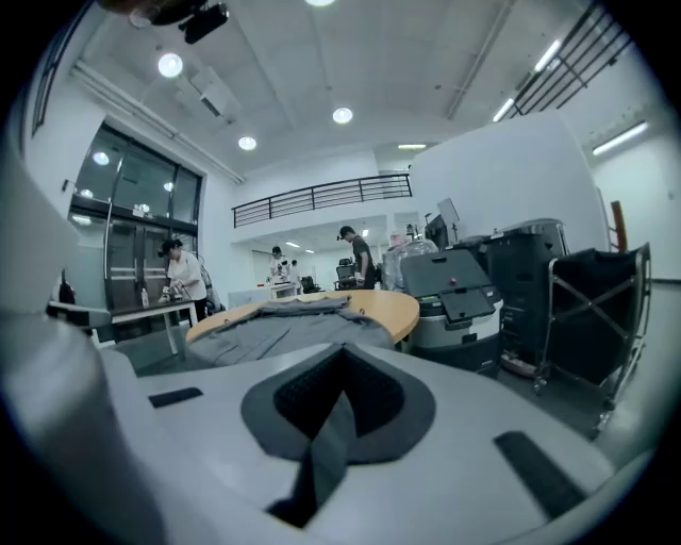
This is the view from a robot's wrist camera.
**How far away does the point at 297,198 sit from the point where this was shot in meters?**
Close to 4.89 m.

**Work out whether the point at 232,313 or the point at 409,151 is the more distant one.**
That would be the point at 409,151.

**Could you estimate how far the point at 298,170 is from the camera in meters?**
About 4.95 m.

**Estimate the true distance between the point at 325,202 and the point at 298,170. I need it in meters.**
Close to 1.65 m.

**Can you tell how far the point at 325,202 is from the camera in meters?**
Its depth is about 4.77 m.

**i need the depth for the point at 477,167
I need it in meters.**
About 1.68 m.

